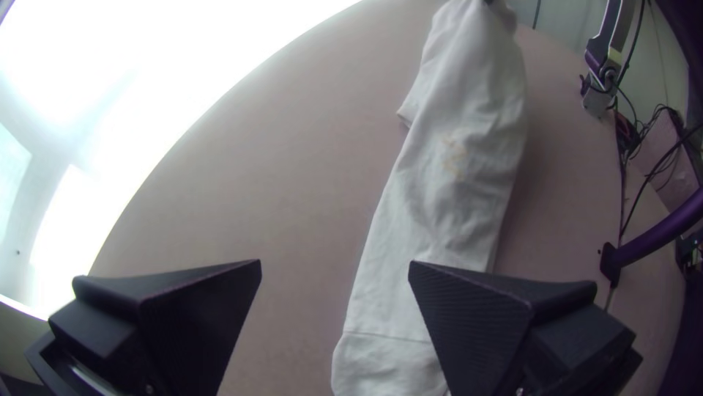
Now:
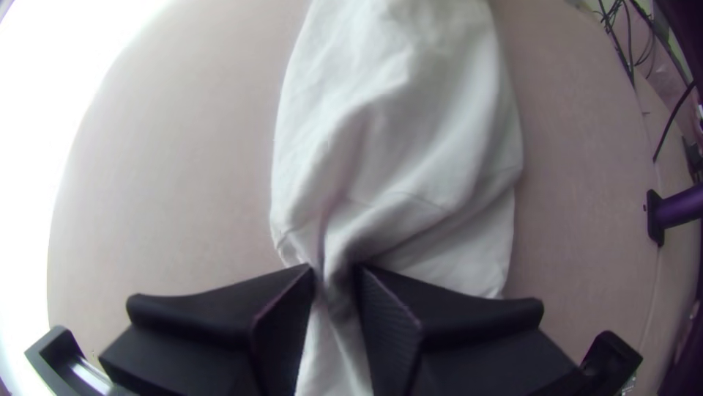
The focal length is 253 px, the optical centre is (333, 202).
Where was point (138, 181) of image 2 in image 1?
[309, 145]
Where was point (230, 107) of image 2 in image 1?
[380, 131]
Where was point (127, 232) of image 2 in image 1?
[291, 168]
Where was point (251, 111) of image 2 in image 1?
[391, 137]
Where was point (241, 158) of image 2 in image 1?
[383, 156]
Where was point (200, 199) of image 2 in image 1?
[355, 166]
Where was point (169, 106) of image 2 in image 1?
[339, 114]
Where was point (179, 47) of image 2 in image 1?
[344, 80]
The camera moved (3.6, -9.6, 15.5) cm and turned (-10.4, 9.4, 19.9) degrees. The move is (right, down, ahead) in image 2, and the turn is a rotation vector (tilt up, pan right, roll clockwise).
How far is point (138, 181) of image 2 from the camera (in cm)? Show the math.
In image 1: (309, 145)
Lens distortion: too large to triangulate
Depth ≈ 16.1 cm
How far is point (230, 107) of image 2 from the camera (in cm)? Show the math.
In image 1: (380, 131)
Lens distortion: too large to triangulate
Depth ≈ 15.7 cm
